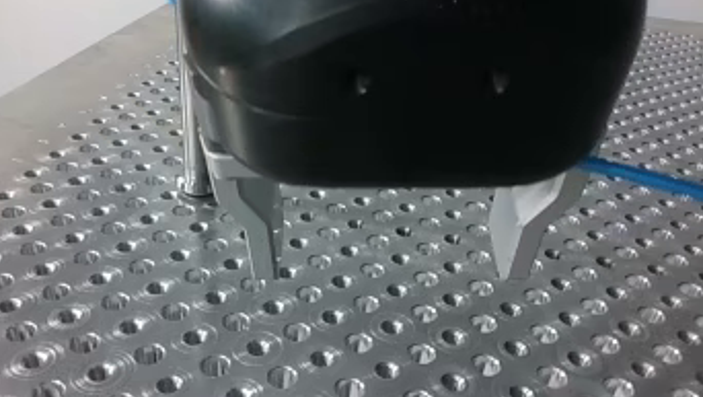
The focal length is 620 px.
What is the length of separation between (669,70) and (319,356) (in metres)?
0.424

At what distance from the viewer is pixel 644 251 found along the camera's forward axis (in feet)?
0.849

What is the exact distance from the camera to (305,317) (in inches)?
8.01

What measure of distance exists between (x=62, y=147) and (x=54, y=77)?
0.312 ft

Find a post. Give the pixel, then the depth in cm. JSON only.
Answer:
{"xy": [194, 169], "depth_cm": 26.0}

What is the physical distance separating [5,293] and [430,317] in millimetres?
140

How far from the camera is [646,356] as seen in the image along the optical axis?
0.203 meters

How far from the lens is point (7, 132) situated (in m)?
0.299

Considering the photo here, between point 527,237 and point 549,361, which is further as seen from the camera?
point 549,361

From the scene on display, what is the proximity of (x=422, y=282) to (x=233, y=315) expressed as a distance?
0.072 m

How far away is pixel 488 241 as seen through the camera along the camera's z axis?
254 mm

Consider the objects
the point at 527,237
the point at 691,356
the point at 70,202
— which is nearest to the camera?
the point at 527,237

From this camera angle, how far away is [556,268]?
24.2 centimetres

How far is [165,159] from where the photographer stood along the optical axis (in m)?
0.291

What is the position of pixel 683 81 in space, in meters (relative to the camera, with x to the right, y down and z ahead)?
(0.247, -0.087, 0.476)

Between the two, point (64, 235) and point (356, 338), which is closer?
point (356, 338)

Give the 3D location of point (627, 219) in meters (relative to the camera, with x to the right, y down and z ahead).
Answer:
(0.125, 0.009, 0.285)

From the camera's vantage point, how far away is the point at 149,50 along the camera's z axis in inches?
16.65
